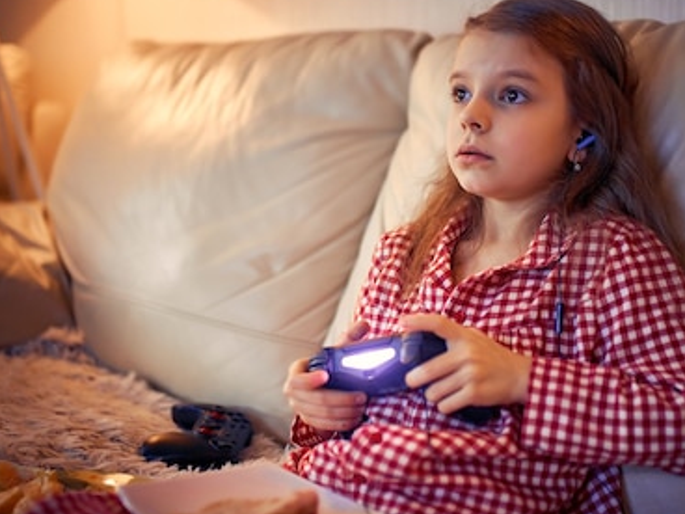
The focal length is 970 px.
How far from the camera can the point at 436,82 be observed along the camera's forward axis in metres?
1.45

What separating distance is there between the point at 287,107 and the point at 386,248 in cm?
44

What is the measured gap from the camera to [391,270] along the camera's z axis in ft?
4.20

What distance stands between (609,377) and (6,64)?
6.76ft

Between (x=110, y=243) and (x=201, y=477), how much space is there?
897mm

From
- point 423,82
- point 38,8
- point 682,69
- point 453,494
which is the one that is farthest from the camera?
point 38,8

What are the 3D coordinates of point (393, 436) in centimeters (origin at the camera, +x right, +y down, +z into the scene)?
(5, 19, 104)

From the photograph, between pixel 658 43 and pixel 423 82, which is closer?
pixel 658 43

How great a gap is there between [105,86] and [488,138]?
117cm

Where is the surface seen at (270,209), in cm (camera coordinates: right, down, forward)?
(-12, -8, 161)

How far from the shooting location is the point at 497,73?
45.3 inches

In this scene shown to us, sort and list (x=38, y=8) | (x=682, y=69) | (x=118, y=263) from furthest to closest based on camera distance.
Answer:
(x=38, y=8) > (x=118, y=263) > (x=682, y=69)

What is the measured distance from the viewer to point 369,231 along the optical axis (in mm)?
1519

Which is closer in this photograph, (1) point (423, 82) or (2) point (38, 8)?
(1) point (423, 82)

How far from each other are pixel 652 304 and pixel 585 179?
19 cm

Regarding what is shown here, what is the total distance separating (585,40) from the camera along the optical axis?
1162 millimetres

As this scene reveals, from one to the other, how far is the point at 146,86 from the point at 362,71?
1.83 feet

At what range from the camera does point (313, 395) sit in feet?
3.75

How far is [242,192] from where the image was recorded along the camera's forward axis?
5.40 feet

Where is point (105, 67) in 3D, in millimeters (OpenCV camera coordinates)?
(-517, -412, 2124)

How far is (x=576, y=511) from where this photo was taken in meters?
1.07

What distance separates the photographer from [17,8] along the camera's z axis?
3023mm
